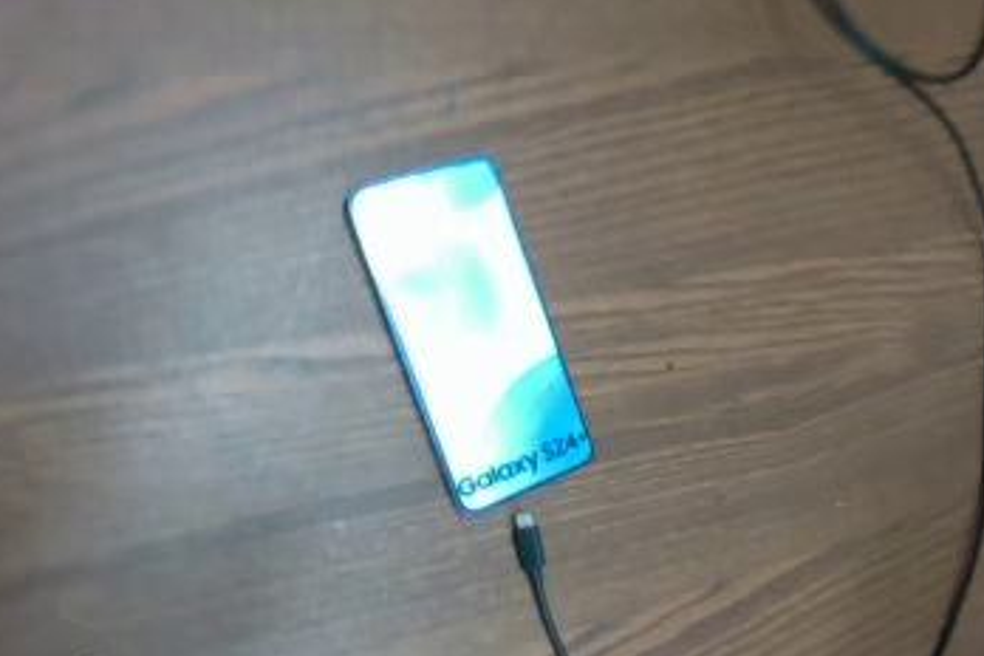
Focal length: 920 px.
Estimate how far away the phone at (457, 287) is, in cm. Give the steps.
Actual size: about 15.7 cm
Opposite edges: (416, 175), (530, 488)
Size in pixels = sqrt((530 - 416)^2 + (488 - 175)^2) = 333 px
Depth = focal length * actual size / size in pixels = 920 * 15.7 / 333 = 43.4 cm
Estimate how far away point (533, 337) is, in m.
0.45
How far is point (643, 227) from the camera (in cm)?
48.7
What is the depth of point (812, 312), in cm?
53.3
